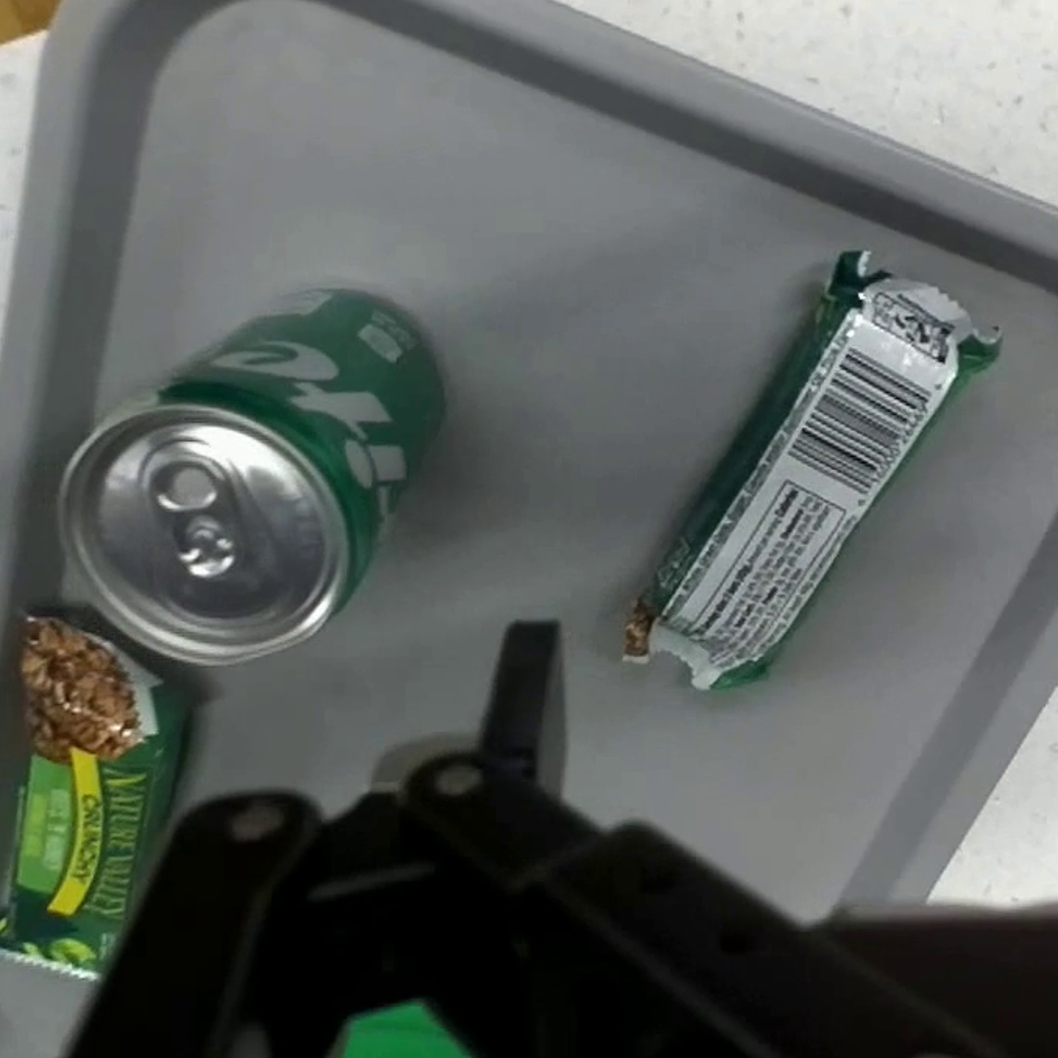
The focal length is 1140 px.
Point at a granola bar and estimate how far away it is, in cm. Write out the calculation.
Position in the image: (810, 482)
Opposite edges: (693, 686), (928, 286)
Size in pixels = √((928 − 693)² + (686 − 286)²) = 464 px
Actual size ≈ 13.2 cm
Depth = focal length × actual size / size in pixels = 1140 × 13.2 / 464 = 32.4 cm
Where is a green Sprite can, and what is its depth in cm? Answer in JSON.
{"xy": [311, 404], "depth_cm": 22.5}
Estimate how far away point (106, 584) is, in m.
0.22
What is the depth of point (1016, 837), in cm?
38.5
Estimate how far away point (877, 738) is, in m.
0.36
